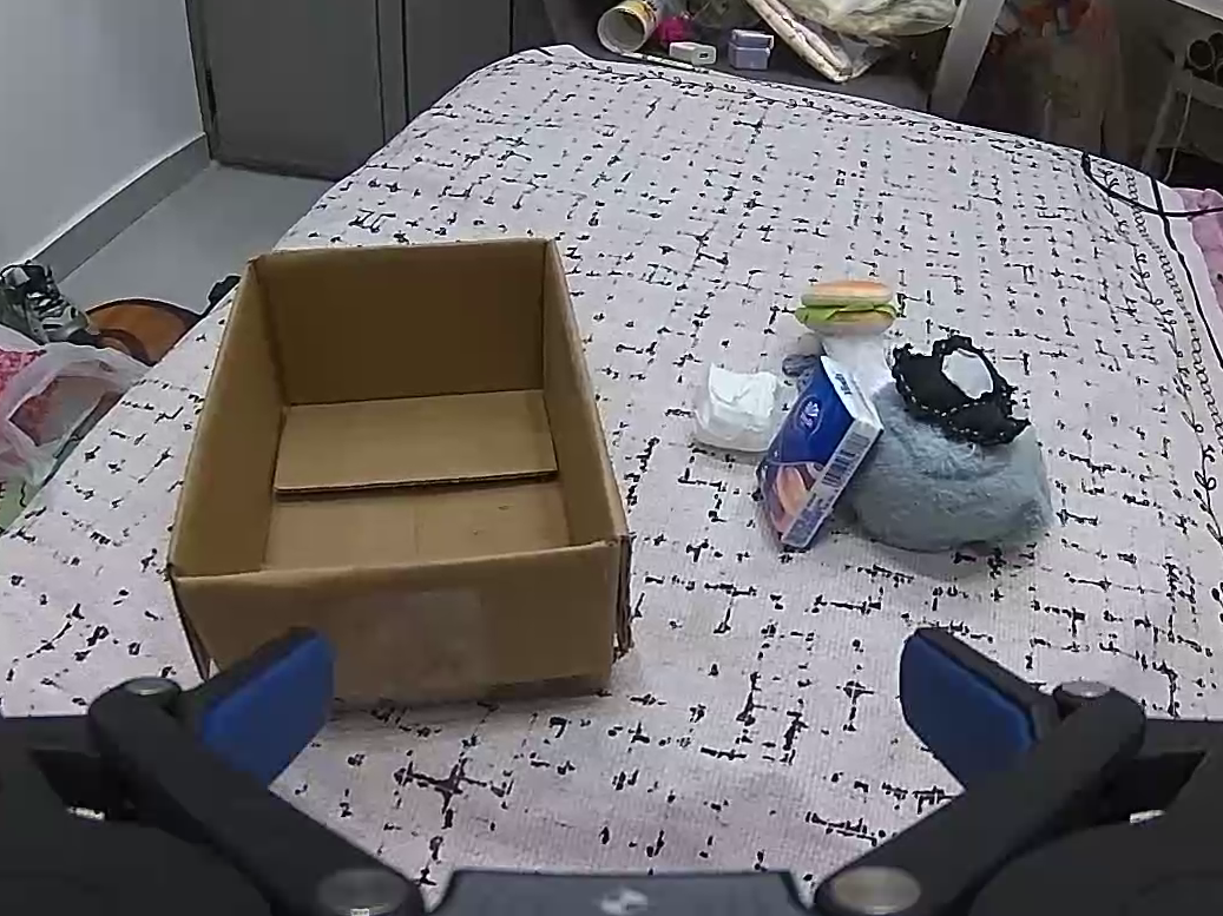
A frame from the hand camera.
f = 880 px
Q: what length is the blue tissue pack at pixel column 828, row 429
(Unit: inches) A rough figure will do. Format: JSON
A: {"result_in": 3}
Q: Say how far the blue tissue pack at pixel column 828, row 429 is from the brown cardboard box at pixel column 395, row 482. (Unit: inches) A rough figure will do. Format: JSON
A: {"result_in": 8}
